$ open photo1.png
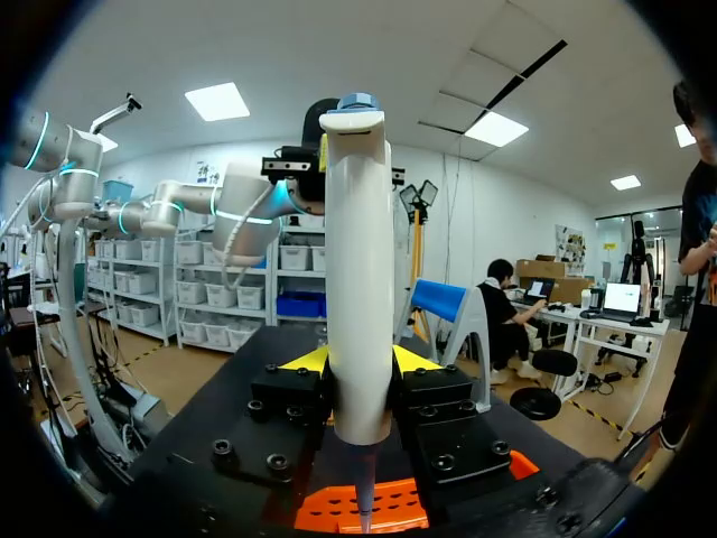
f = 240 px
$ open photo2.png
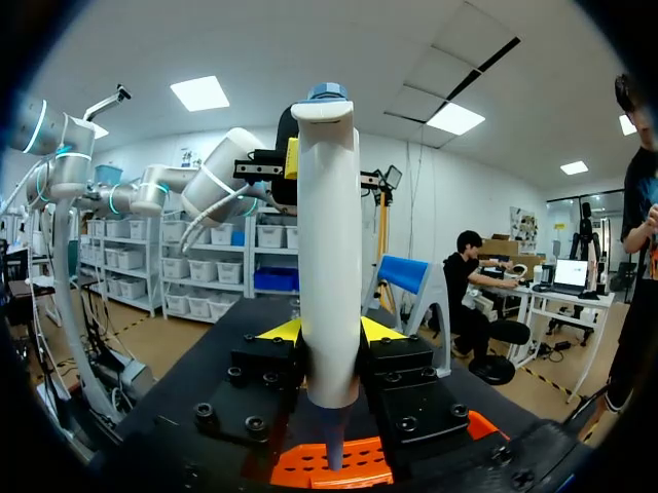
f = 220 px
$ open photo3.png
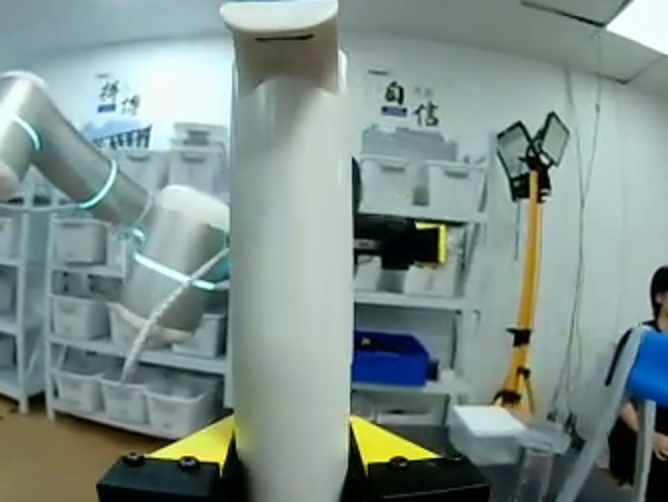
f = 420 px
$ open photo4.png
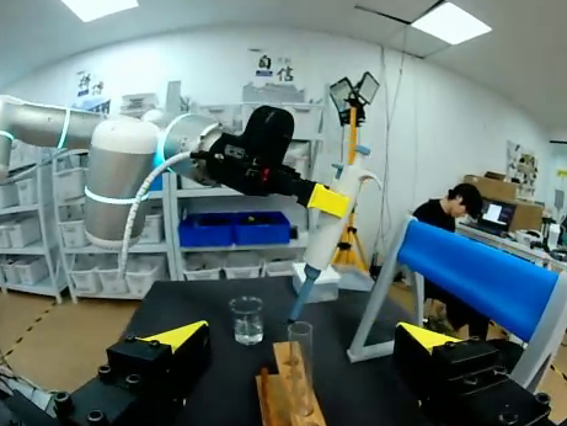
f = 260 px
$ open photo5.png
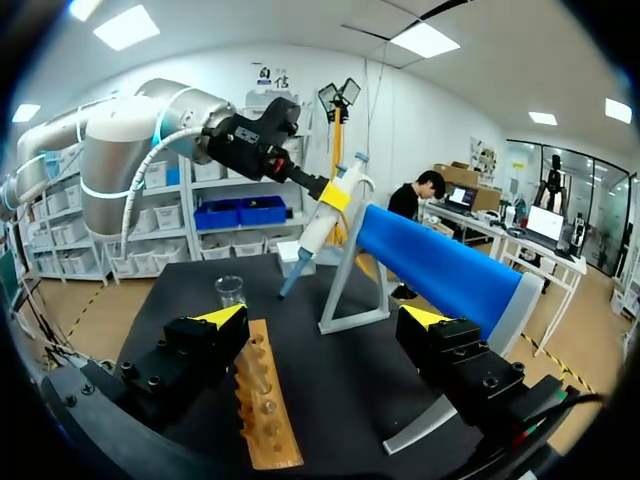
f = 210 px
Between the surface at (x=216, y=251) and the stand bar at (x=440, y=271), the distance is 6.5 feet.
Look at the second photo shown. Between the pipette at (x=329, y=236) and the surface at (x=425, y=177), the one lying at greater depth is the surface at (x=425, y=177).
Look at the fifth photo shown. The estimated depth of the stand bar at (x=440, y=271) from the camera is 0.6 feet.
